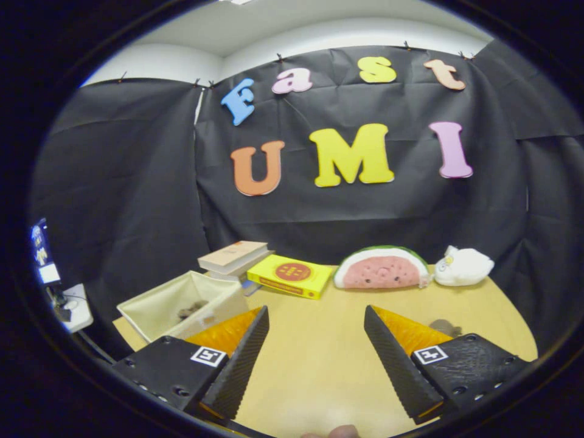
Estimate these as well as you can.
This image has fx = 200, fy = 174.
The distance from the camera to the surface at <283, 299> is 58.1 cm.
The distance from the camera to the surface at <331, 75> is 76.2 cm.
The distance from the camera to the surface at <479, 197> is 58.2 cm.
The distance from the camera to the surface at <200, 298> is 50.7 cm.
